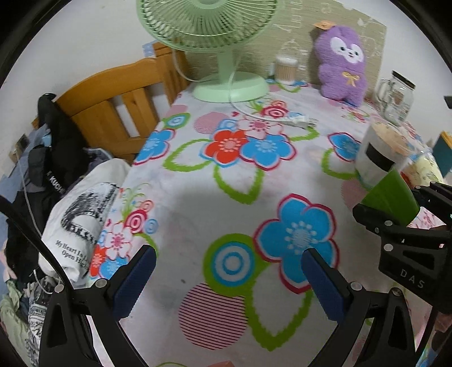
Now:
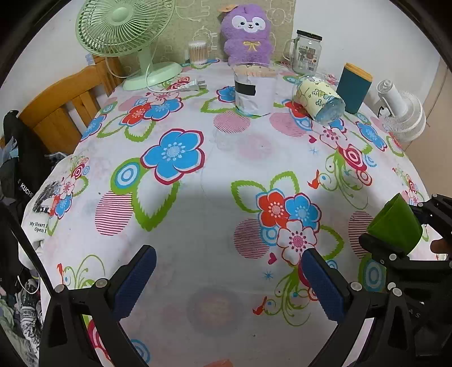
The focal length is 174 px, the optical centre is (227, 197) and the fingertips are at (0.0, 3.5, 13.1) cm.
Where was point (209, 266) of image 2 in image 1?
out of view
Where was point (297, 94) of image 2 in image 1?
[410, 168]
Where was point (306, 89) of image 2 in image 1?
[422, 168]
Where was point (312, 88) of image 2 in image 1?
[427, 169]
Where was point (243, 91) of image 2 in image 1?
[379, 163]
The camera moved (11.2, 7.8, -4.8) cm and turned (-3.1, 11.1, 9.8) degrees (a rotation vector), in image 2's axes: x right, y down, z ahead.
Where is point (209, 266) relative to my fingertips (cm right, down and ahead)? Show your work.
In image 1: out of view, so can't triangulate
Depth ≈ 14.1 cm
Right of the camera ≈ -1.6 cm
Down from the camera ≈ 6.0 cm
From the fingertips = (right, down, depth) - fingertips = (-1.6, 6.0, 14.1) - (0.0, 3.5, 13.1) = (-1.6, 2.5, 1.0) cm
Would the fingertips close on that exact spot? no
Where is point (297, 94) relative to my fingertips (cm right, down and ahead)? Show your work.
In image 1: (410, 168)
Lens distortion: too large to triangulate
Depth ≈ 24.2 cm
Right of the camera ≈ 11.9 cm
Down from the camera ≈ -17.4 cm
From the fingertips = (right, down, depth) - fingertips = (11.9, -17.4, 24.2) - (0.0, 3.5, 13.1) = (11.9, -20.9, 11.1) cm
Would the fingertips close on that exact spot? no
